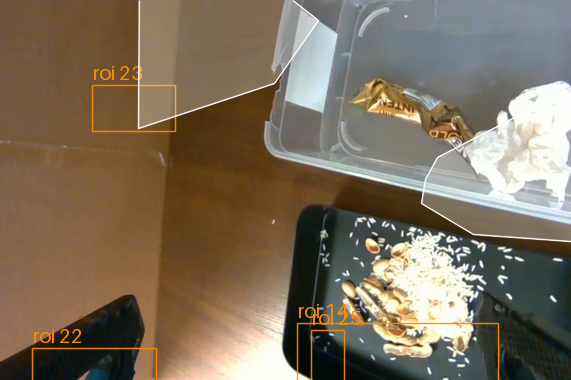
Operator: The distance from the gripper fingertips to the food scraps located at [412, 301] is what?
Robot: 26.5 centimeters.
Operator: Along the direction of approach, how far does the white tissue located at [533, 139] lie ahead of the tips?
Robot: 17.0 centimeters.
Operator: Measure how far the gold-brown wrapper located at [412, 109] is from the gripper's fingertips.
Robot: 26.7 centimeters.
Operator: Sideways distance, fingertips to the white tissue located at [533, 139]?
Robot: 16.3 centimeters right.
